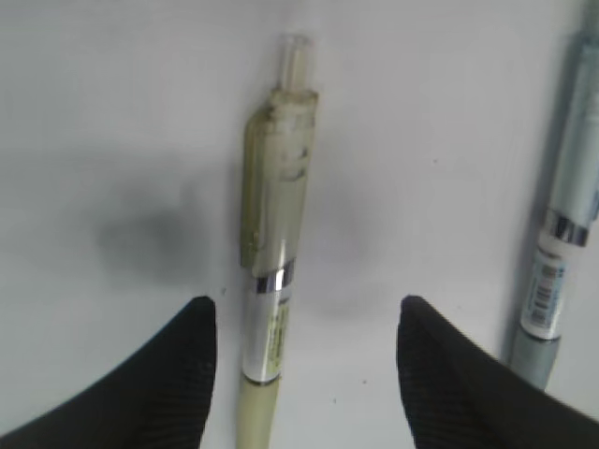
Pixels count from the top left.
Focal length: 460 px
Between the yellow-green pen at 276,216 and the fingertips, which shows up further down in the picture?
In the picture, the fingertips appear further down.
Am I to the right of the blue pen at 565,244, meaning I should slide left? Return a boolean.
False
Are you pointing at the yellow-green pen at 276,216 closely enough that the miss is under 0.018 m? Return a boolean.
False
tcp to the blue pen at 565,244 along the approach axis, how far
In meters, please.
0.010 m more.
